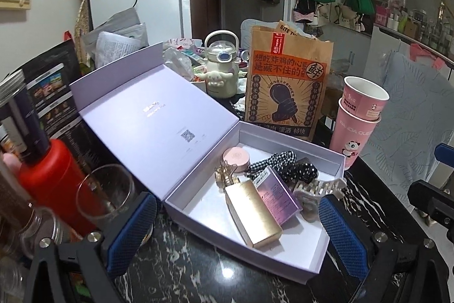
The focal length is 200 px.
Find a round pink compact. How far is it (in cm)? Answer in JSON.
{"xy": [237, 155], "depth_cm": 37.7}
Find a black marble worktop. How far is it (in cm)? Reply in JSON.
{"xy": [187, 290], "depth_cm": 20.6}
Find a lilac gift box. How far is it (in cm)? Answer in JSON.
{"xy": [302, 262], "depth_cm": 23.6}
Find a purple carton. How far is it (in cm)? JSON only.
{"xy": [277, 196], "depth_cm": 28.9}
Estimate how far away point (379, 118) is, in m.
0.29
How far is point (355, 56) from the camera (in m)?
1.82
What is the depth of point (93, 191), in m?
0.23
